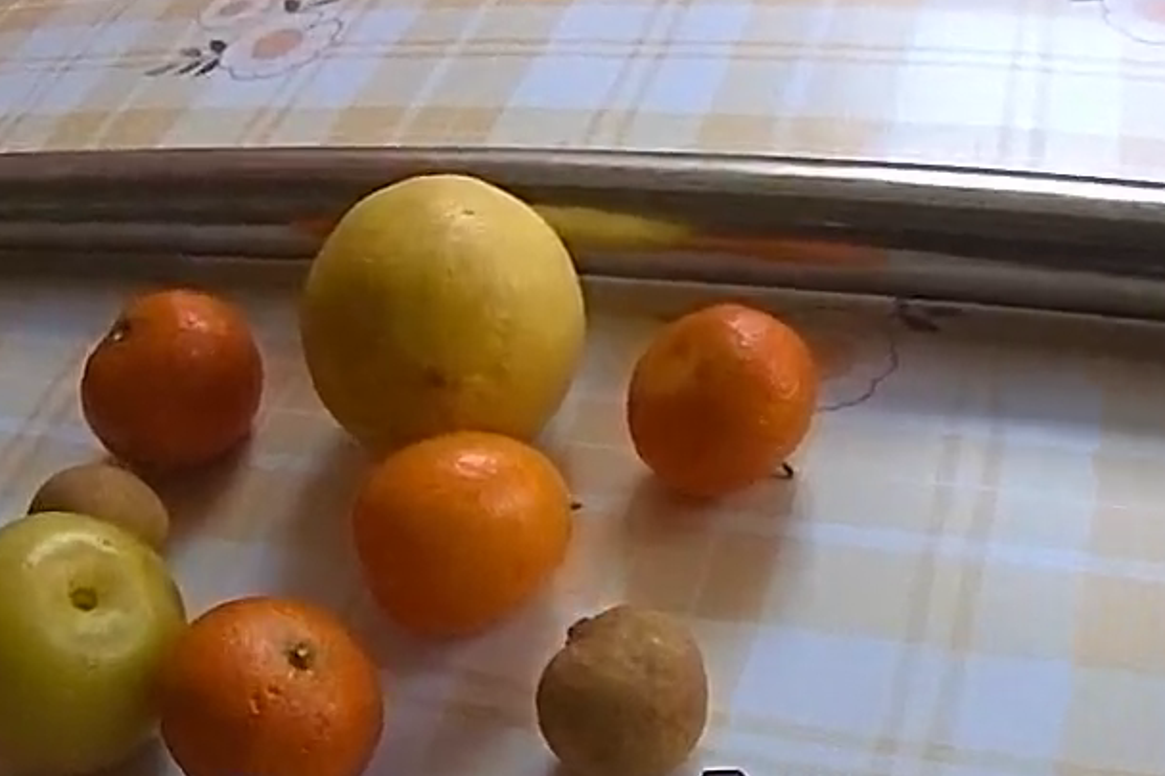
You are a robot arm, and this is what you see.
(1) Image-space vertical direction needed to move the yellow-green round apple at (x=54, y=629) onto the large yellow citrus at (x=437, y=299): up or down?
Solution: up
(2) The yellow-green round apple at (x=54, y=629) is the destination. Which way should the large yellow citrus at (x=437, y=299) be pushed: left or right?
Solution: left
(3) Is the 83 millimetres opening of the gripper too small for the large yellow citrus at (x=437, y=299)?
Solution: no
